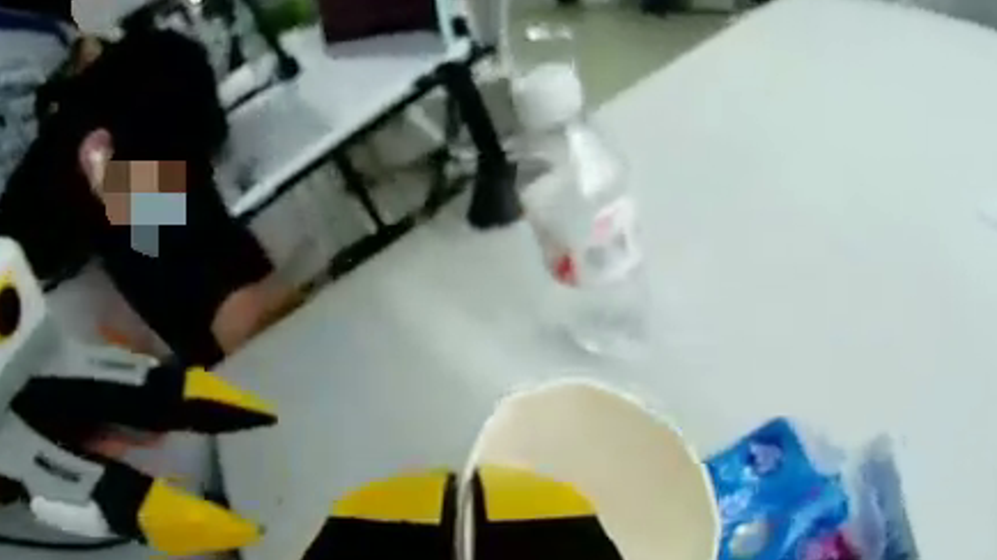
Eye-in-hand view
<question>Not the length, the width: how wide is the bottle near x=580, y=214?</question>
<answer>0.053 meters</answer>
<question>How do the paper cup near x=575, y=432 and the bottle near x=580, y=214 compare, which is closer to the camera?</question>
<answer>The paper cup</answer>
